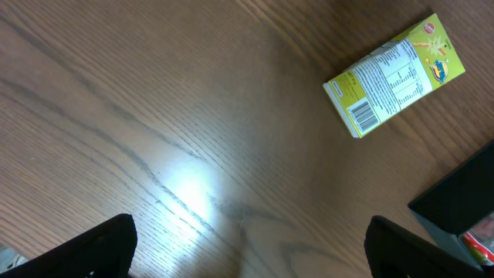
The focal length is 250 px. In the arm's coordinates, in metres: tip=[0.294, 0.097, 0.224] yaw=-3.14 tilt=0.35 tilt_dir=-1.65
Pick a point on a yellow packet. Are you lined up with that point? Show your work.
Yellow packet: pixel (414, 64)
Going straight down, the gripper lands at: (242, 145)
Gap right in the image ≈ 0.198 m
Gap up in the image ≈ 0.101 m
Image right, in the arm's axes = (cos(yaw), sin(yaw)) = (cos(-3.14), sin(-3.14)) = (-1.000, -0.002)
Image up, in the arm's axes = (-sin(yaw), cos(yaw)) = (0.002, -1.000)
Move = gap right × image right + gap up × image up = 0.198 × (-1.000, -0.002) + 0.101 × (0.002, -1.000) = (-0.198, -0.101) m
Target = tip + move = (0.294, 0.097) + (-0.198, -0.101) = (0.096, -0.004) m
Distance to move = √((-0.198)² + (-0.101)²) = 0.222 m
Lined up (within 0.02 m)? 0.222 ≥ 0.02, so no
